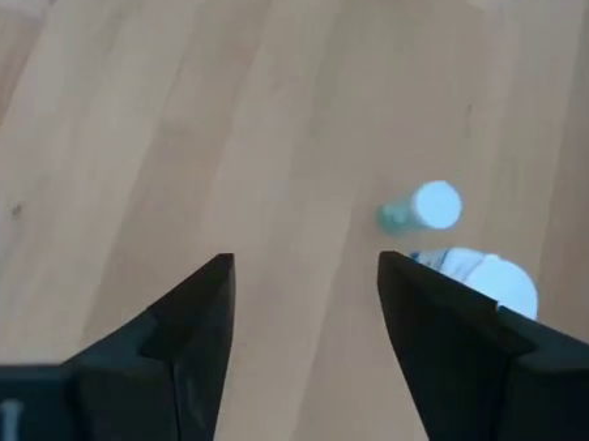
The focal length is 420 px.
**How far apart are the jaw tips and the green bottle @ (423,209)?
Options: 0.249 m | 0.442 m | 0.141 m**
0.141 m

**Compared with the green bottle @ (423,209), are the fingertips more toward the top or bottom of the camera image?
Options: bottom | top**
bottom

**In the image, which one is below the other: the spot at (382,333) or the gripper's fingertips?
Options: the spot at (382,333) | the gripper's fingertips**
the spot at (382,333)

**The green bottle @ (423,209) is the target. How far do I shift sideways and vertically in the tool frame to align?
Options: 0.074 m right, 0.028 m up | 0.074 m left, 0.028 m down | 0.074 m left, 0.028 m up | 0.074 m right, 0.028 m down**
0.074 m right, 0.028 m down

